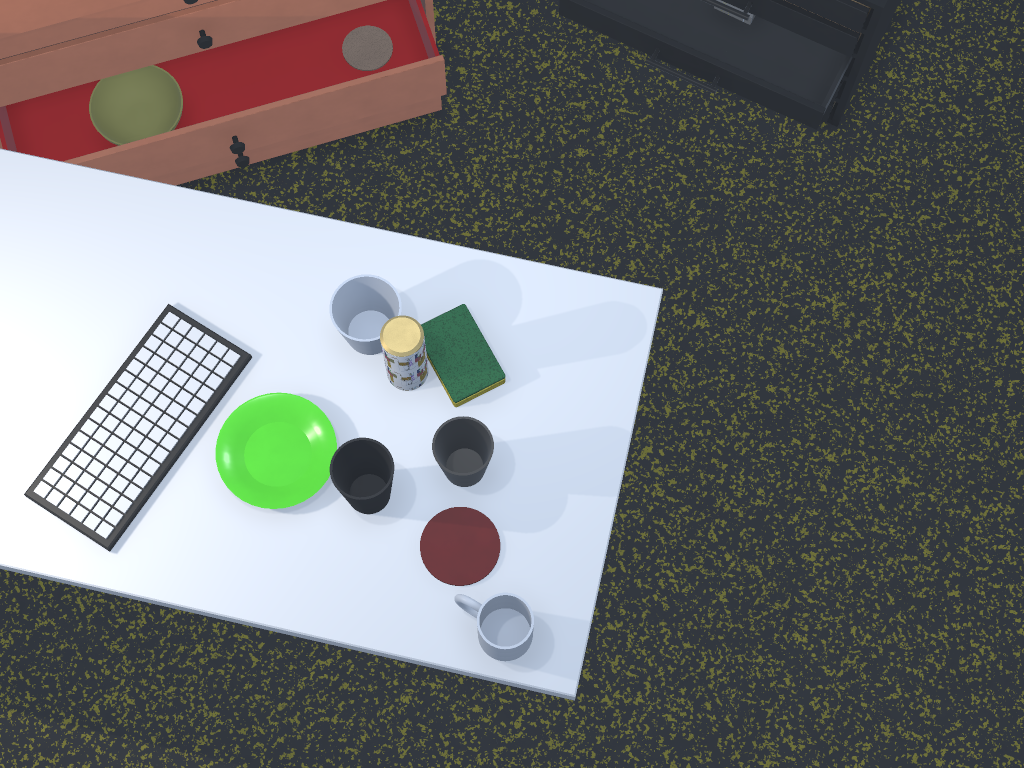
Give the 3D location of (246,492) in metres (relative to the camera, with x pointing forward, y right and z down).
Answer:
(2.104, -0.327, 0.134)

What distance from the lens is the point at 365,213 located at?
324.5 cm

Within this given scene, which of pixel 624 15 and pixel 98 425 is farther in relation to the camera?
pixel 624 15

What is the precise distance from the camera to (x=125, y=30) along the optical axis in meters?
2.886

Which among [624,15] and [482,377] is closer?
[482,377]

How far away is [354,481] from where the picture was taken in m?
2.121

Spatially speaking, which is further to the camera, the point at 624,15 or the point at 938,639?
the point at 624,15

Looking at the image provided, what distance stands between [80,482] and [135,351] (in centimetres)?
18.2

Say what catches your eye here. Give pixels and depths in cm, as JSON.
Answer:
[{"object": "can", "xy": [404, 352], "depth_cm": 203.9}, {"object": "keyboard", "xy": [138, 427], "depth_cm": 213.0}]

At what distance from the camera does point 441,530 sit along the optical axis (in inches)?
82.72

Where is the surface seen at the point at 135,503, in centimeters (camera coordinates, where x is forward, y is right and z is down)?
(210.1, -46.3, 14.7)

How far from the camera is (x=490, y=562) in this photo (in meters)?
2.088

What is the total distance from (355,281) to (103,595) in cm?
113.3

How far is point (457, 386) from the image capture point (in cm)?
214.0

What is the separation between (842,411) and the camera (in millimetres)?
3119

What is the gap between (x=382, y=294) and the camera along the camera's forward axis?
7.063ft

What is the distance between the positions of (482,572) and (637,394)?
302 mm

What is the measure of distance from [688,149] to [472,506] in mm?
1379
